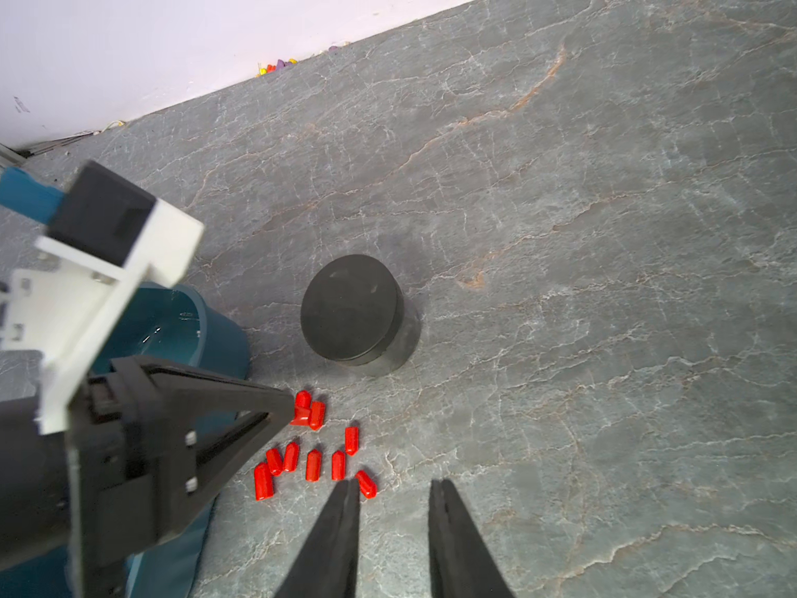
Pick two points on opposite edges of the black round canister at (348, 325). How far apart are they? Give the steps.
Actual span: about 6.6 cm
Opposite edges: (313, 349), (400, 290)
Span in the image = sqrt((400 - 313)^2 + (349 - 290)^2) = 105 px
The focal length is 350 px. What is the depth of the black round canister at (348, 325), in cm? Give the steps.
Distance = focal length * actual span / span in the image = 350 * 6.6 / 105 = 22.0 cm
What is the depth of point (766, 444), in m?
0.19
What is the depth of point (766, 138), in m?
0.24
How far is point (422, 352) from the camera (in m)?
0.26
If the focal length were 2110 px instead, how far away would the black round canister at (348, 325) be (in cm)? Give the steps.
Distance = focal length * actual span / span in the image = 2110 * 6.6 / 105 = 132.6 cm
